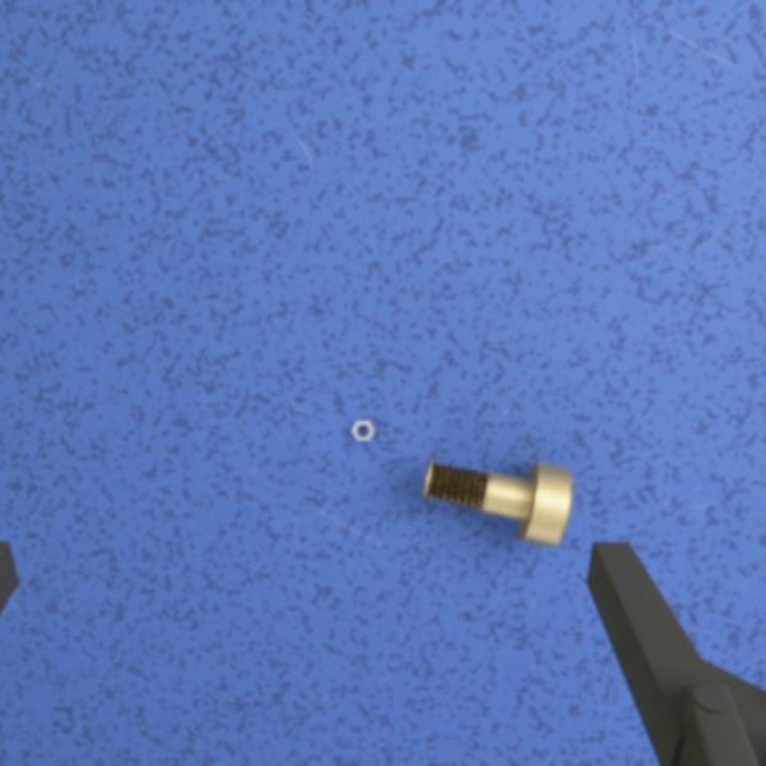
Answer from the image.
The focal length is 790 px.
gap fingertips the bolt - 0.227 m
TCP vertical move in camera frame for pixel 243,632 - Down
lateral correction for the nut - Right
finger-to-pixel 19,139 gap - 0.324 m
camera range to the nut - 0.384 m
